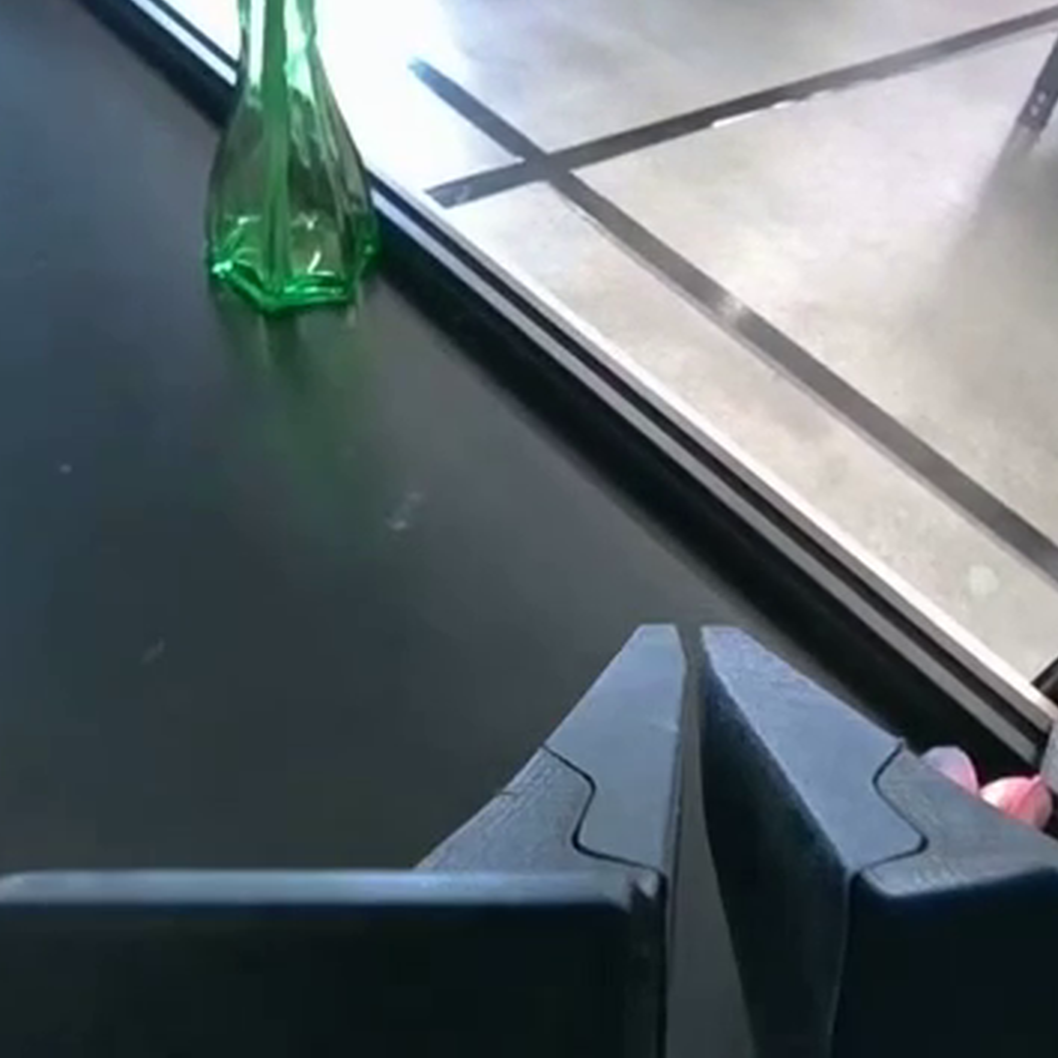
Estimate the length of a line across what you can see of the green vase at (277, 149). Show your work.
Real size ≈ 4.9 cm
Edge pixels: (216, 149), (357, 149)
Apparent size = 357 - 216 = 141 px
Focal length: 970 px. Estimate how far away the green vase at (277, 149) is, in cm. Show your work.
Depth = focal length · real size / apparent size = 970 · 4.9 / 141 = 33.7 cm
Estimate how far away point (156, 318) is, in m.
0.346
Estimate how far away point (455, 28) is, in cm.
233.8
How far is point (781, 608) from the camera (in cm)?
31.3
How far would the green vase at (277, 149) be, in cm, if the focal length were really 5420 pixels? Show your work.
Depth = focal length · real size / apparent size = 5420 · 4.9 / 141 = 188.4 cm
